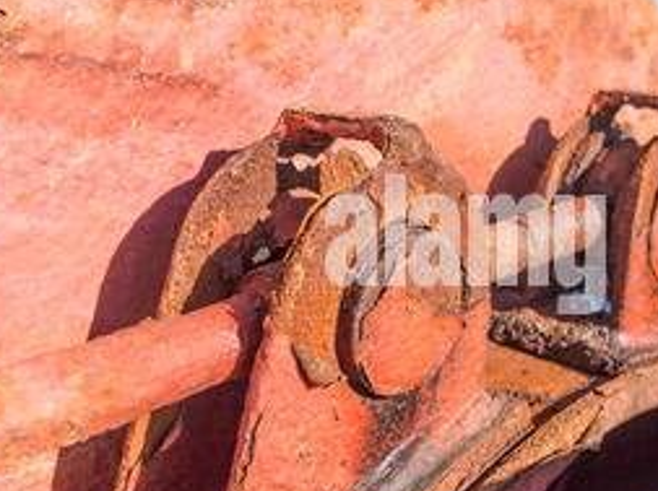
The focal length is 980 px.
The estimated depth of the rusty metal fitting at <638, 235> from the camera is 400 mm.
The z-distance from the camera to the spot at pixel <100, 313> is 321 mm.
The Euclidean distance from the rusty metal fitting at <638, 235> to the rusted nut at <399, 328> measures 140 mm.
